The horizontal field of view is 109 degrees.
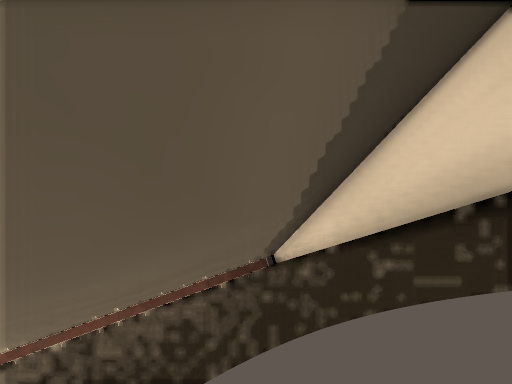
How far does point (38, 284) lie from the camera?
0.175 meters

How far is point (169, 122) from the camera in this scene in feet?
0.210

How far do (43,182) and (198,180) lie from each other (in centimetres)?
5.8

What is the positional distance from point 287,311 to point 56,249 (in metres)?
0.169

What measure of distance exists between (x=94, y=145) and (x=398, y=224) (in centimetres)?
19.4

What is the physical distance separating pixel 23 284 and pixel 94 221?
0.454 ft

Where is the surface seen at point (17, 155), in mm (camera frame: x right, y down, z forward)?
(-73, -11, 57)

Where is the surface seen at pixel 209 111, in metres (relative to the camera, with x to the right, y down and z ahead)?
(-0.016, -0.028, 0.065)

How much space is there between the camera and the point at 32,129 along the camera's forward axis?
5.2cm

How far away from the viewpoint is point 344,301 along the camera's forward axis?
0.066 feet

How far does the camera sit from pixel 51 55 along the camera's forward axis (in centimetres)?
4.0

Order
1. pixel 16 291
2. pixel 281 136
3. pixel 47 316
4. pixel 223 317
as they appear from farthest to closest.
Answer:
pixel 47 316, pixel 16 291, pixel 281 136, pixel 223 317

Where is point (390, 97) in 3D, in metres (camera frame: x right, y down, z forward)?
(0.068, -0.048, 0.093)

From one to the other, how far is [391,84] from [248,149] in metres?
0.072

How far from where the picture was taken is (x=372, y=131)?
0.120 metres

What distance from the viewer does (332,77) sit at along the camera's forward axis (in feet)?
0.229

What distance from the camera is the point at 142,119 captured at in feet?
0.196

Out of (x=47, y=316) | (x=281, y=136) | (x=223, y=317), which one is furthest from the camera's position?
(x=47, y=316)

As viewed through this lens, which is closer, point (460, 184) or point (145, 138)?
point (145, 138)

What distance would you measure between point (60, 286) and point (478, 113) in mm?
370

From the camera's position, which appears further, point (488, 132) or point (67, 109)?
point (488, 132)

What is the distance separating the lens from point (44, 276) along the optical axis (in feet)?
0.529

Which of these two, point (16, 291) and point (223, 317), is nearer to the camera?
point (223, 317)
